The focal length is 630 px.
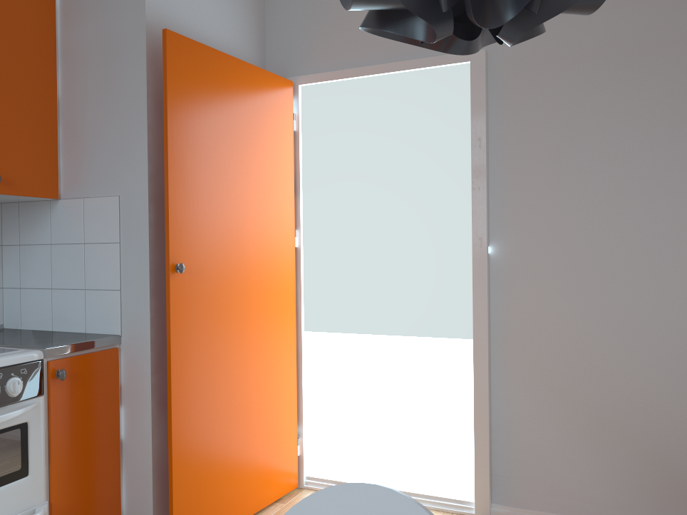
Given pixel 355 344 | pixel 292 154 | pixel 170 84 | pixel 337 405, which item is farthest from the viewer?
pixel 355 344

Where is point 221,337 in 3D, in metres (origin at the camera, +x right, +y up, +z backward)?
(-0.51, -0.33, -2.62)

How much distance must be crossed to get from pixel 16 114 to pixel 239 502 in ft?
6.00

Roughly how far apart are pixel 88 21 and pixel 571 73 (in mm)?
1992

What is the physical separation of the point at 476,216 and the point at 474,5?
2.53 metres

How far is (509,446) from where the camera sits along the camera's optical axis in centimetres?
279

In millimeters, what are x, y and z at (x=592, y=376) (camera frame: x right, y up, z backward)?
(1030, -493, -2652)

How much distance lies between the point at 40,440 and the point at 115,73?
1399mm

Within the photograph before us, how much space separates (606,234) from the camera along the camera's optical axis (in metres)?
2.62

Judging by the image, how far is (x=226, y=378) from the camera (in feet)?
8.68

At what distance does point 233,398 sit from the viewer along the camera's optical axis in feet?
8.81

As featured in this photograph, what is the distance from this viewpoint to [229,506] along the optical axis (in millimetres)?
2654

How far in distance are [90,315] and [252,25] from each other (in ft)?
5.30

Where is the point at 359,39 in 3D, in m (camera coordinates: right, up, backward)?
(0.08, 1.05, -3.03)

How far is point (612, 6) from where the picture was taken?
102 inches

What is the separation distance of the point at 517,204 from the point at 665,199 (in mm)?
562

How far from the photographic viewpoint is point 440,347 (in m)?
14.7

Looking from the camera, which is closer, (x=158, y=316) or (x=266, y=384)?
(x=158, y=316)

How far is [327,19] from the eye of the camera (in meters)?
3.10

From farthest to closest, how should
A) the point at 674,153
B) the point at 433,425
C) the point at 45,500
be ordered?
the point at 433,425, the point at 674,153, the point at 45,500

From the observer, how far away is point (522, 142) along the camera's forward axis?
2.75 m

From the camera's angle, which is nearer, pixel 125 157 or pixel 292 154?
pixel 125 157

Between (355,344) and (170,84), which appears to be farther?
(355,344)
